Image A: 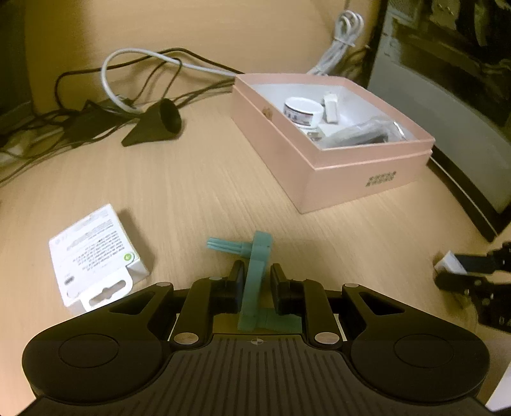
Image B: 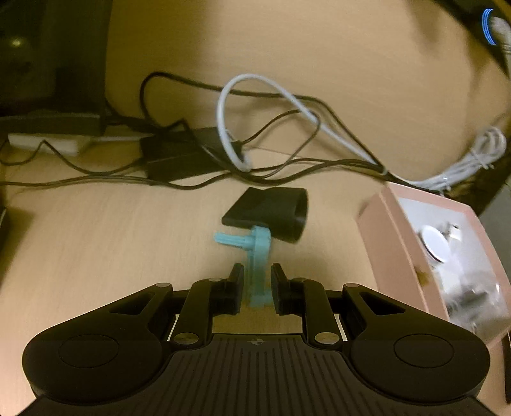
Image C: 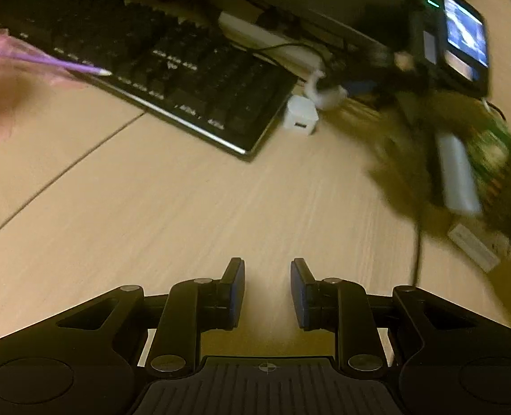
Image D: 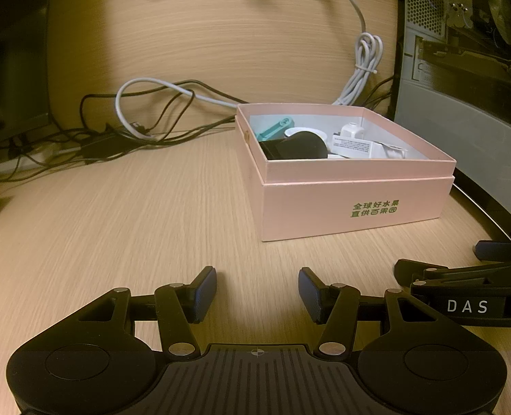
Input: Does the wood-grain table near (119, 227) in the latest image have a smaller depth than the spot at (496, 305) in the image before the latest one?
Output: Yes.
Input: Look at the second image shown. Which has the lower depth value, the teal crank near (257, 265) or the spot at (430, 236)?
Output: teal crank near (257, 265)
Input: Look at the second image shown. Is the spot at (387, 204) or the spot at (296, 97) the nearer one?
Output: spot at (387, 204)
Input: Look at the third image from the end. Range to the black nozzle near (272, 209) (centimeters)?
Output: 22.1
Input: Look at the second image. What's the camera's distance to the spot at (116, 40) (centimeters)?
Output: 21.5
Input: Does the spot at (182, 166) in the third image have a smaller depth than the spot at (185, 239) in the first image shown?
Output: No.
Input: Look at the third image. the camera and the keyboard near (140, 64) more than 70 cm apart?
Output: No.
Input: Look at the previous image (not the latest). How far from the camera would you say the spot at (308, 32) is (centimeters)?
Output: 48.4
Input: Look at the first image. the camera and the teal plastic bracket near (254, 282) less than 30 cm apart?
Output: Yes.
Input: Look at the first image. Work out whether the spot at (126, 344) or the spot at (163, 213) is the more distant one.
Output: spot at (163, 213)
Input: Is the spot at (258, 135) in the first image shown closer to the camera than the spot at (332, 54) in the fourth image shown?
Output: Yes.
